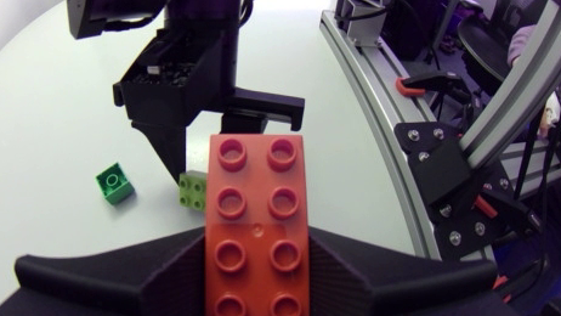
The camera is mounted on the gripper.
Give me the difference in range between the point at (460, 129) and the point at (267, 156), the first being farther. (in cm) Approximately 20.0cm.
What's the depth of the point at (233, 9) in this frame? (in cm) Approximately 16.4cm.
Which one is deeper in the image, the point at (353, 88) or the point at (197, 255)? The point at (353, 88).
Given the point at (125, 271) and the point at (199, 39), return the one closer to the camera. The point at (125, 271).
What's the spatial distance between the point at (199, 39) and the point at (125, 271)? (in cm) Approximately 15.7cm.
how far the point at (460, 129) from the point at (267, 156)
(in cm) Approximately 30.8cm.
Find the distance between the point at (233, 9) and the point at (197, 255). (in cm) Approximately 15.7cm.
